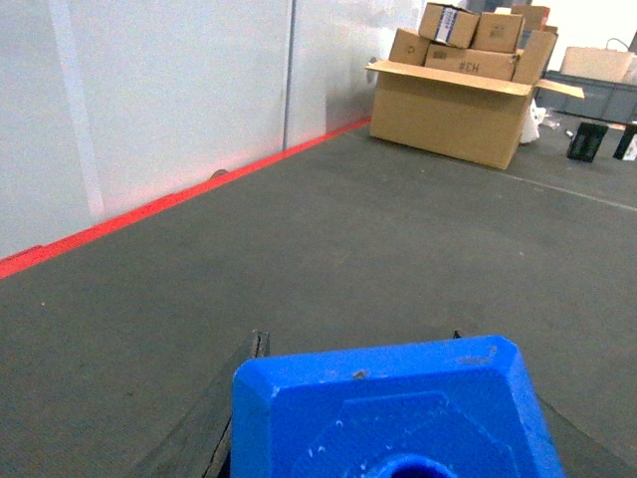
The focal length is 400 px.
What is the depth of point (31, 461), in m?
0.336
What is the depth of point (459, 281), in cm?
65.7
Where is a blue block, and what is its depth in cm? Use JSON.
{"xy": [448, 408], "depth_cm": 5.9}
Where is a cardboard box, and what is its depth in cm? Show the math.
Pixel: (448, 24)
Edges: (423, 17), (474, 32)
Span in pixels = √((474 − 423)² + (32 − 17)²) = 53 px
True span ≈ 15.6 cm
Distance from the camera = focal length × true span / span in pixels = 400 × 15.6 / 53 = 117.7 cm
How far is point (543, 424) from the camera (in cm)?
6.0
